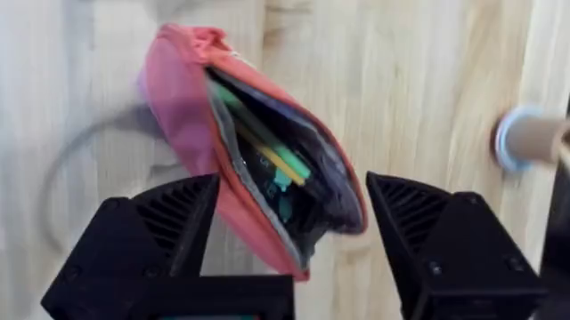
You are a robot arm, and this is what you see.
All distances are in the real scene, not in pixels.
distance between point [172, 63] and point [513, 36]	0.384 metres
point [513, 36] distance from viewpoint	0.380 metres
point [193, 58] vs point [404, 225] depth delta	0.065 metres
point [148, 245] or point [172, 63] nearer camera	point [148, 245]
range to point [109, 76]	0.270 metres
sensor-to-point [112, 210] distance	0.137 metres
